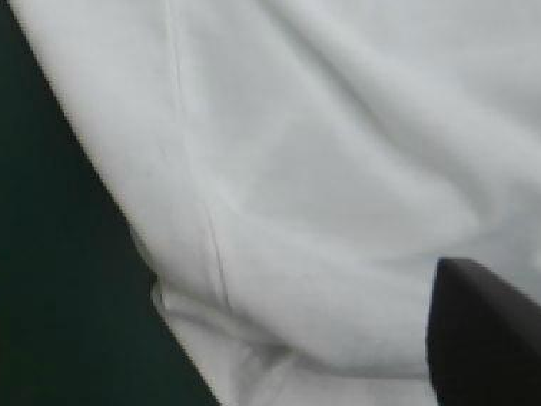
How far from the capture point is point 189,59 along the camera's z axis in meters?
0.246

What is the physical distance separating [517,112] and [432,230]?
0.184 ft

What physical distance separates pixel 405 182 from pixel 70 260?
127 millimetres

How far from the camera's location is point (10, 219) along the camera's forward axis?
0.240 meters

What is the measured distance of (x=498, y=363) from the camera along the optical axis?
0.101m

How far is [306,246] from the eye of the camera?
0.269 m

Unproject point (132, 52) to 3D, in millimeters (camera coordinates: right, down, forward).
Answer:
(-48, -53, 241)

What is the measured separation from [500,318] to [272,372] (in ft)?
0.598

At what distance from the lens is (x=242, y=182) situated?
0.258 meters

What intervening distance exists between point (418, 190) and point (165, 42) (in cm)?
11.1

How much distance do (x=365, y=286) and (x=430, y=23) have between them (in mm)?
102

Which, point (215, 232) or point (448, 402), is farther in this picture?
point (215, 232)

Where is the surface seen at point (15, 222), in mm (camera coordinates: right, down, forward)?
(-88, 7, 241)

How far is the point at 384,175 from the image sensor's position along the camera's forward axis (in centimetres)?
27.1

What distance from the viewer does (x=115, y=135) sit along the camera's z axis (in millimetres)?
244

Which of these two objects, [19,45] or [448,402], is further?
[19,45]

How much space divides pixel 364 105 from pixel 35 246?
0.129m

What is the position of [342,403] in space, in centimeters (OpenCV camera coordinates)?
(2.7, 7.5, 28.3)

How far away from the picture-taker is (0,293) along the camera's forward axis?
243 millimetres

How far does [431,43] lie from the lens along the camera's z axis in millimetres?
267
